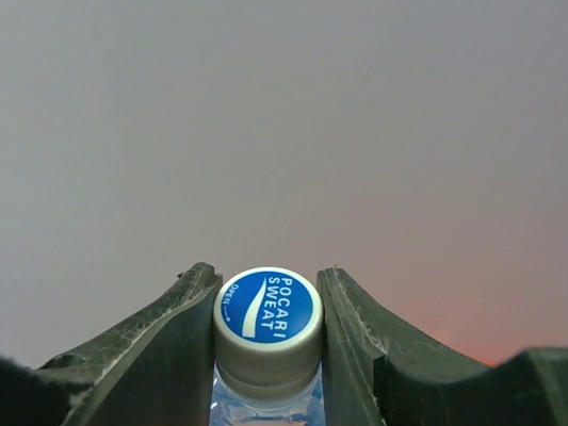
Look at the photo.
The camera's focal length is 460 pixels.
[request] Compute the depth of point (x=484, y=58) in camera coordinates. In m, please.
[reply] 0.419
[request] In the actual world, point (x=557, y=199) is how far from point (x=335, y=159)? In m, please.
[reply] 0.227
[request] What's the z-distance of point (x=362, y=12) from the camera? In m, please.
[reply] 0.414
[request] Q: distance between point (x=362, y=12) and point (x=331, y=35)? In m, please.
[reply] 0.033
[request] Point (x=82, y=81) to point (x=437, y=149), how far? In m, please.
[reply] 0.370
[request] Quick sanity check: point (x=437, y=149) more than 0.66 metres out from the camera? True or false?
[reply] False
